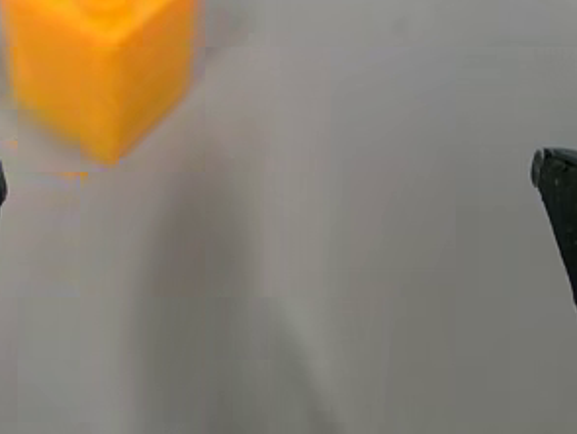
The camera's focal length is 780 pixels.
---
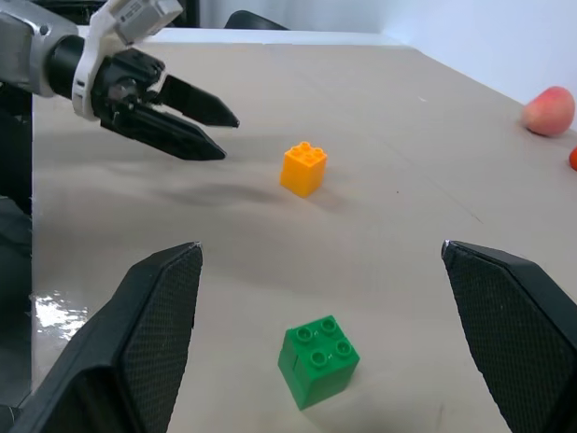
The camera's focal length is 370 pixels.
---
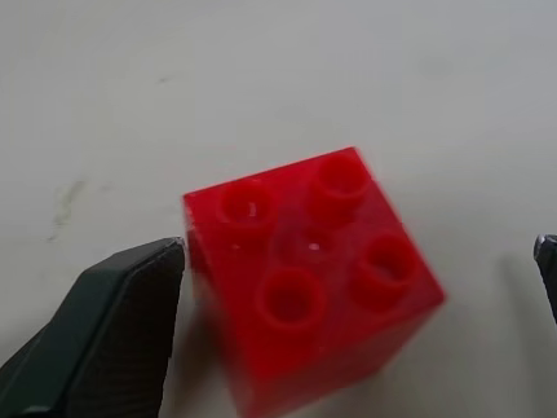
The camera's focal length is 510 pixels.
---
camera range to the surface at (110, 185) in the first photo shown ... 174 mm
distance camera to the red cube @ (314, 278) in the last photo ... 76 mm
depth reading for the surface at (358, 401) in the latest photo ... 94 mm
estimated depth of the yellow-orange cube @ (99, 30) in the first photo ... 148 mm
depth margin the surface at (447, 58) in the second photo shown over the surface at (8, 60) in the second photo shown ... 510 mm
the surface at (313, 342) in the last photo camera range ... 73 mm
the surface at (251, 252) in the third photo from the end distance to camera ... 169 mm
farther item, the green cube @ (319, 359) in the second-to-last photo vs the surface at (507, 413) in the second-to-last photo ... the green cube @ (319, 359) in the second-to-last photo
